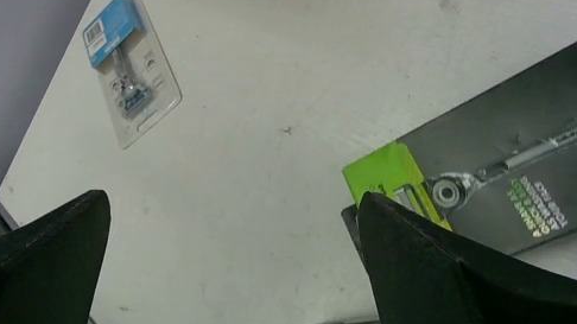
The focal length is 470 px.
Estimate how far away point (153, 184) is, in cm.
51.5
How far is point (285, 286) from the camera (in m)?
0.40
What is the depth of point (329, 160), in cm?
40.4
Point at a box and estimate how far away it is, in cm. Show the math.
Location: (512, 171)
Edges: (474, 99), (549, 239)
Span in the image = √((549 - 474)² + (239 - 99)²) = 159 px
Actual span ≈ 9.3 cm
Depth = focal length · actual span / span in the image = 470 · 9.3 / 159 = 27.5 cm
